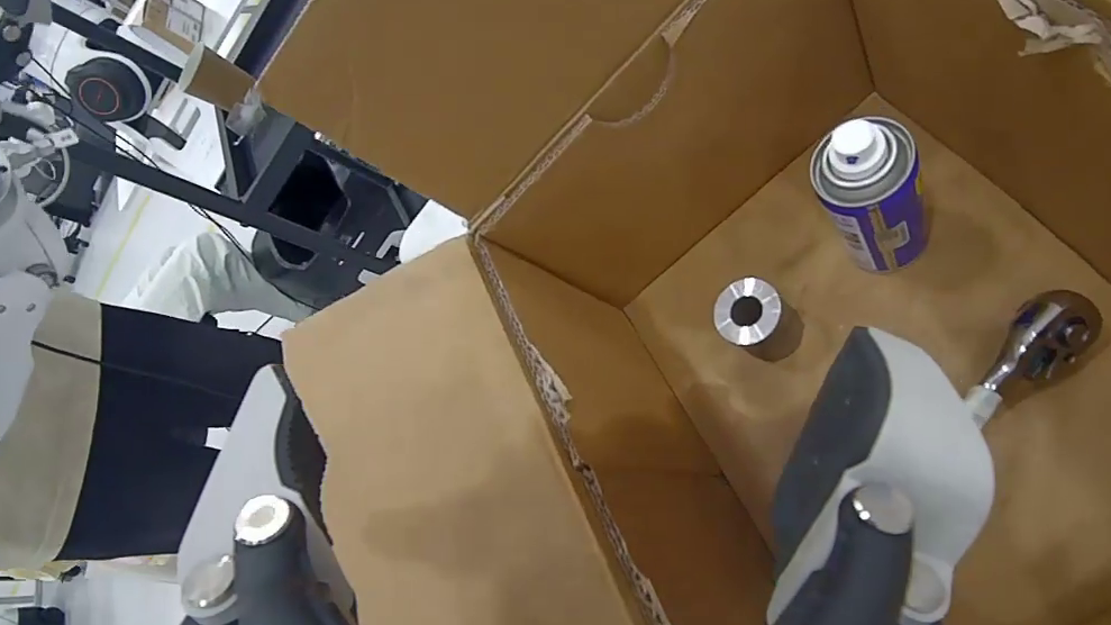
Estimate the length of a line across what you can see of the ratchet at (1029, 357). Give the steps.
Physical span ≈ 2.8 cm
Edges: (1006, 336), (1052, 378)
Span in pixels = √((1052 − 1006)² + (378 − 336)²) = 62 px
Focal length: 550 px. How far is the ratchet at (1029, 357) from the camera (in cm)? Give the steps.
Distance from the camera = focal length × physical span / span in pixels = 550 × 2.8 / 62 = 24.8 cm
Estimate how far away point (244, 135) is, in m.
0.695
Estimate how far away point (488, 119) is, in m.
0.258
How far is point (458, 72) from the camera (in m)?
0.235
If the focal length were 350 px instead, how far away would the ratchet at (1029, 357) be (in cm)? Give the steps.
Distance from the camera = focal length × physical span / span in pixels = 350 × 2.8 / 62 = 15.8 cm
